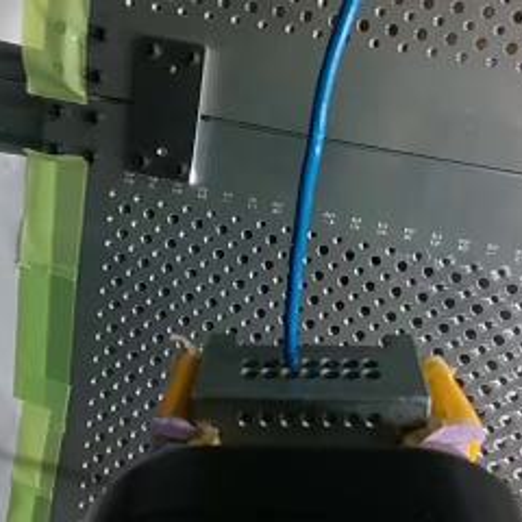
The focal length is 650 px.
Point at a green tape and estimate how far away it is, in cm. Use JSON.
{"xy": [55, 35], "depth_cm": 48.9}
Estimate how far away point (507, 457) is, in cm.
50.4
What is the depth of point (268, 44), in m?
0.47
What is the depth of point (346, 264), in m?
0.49
